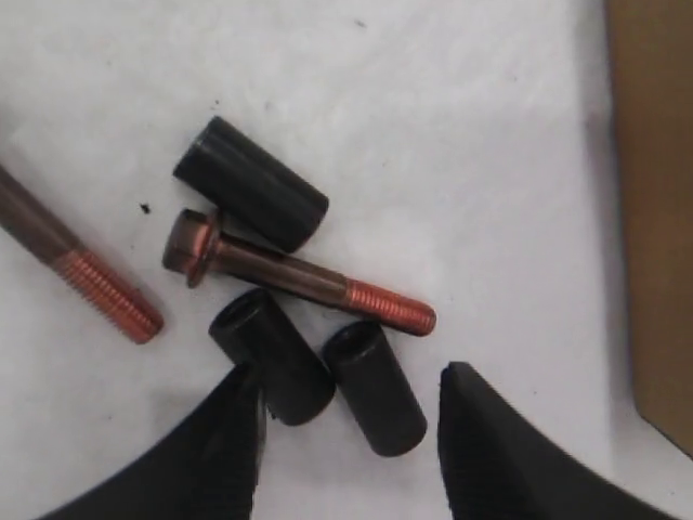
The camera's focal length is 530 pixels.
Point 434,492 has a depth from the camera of 184 mm.
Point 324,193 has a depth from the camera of 144 mm.
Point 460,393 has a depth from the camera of 97 mm.
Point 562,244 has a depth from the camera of 164 mm.
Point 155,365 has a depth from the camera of 150 mm.
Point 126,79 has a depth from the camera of 127 mm.
